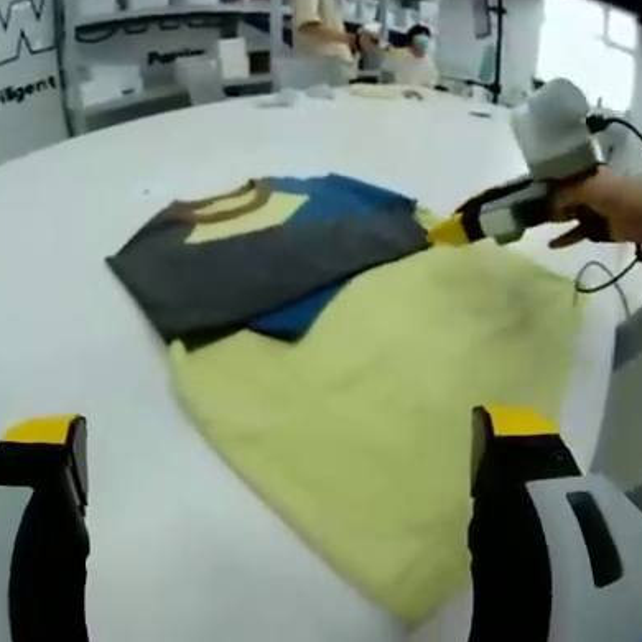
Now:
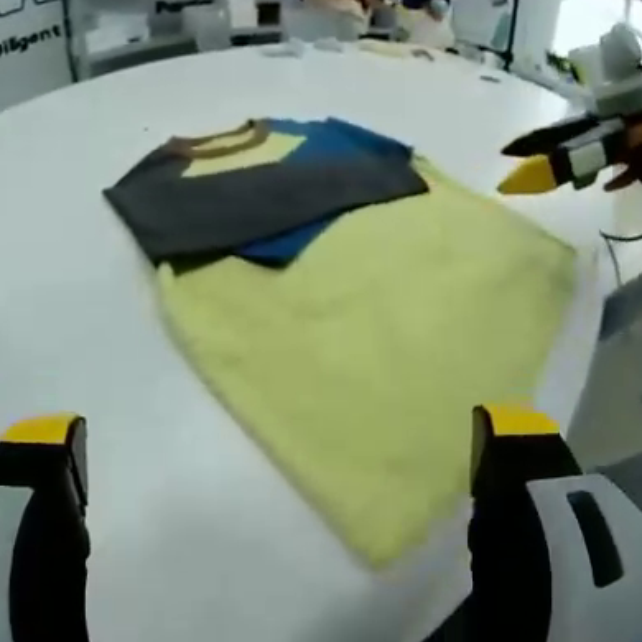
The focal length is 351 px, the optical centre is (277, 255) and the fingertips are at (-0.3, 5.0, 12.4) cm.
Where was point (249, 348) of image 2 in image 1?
[268, 425]
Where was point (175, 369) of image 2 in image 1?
[194, 450]
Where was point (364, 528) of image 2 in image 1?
[388, 586]
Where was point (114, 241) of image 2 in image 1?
[121, 312]
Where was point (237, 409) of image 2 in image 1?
[259, 486]
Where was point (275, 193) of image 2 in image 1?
[282, 259]
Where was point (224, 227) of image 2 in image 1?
[234, 299]
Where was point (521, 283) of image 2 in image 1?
[530, 330]
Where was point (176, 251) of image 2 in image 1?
[187, 326]
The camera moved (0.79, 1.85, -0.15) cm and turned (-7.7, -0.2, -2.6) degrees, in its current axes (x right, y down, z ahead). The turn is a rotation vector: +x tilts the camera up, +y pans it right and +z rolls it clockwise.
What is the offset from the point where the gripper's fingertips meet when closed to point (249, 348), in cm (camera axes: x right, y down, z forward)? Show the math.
Same point in image 1: (268, 425)
Lens distortion: too large to triangulate
Depth ≈ 20.9 cm
Right of the camera ≈ -1.7 cm
Down from the camera ≈ 5.7 cm
From the fingertips = (right, down, depth) - fingertips = (-1.7, 5.7, 20.9) - (-0.3, 5.0, 12.4) = (-1.4, 0.7, 8.5) cm
Between the fingers? no
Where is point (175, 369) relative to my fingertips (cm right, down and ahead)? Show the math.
Same point in image 1: (194, 450)
Lens distortion: too large to triangulate
Depth ≈ 19.6 cm
Right of the camera ≈ -6.1 cm
Down from the camera ≈ 6.8 cm
From the fingertips = (right, down, depth) - fingertips = (-6.1, 6.8, 19.6) - (-0.3, 5.0, 12.4) = (-5.8, 1.8, 7.2) cm
Between the fingers? no
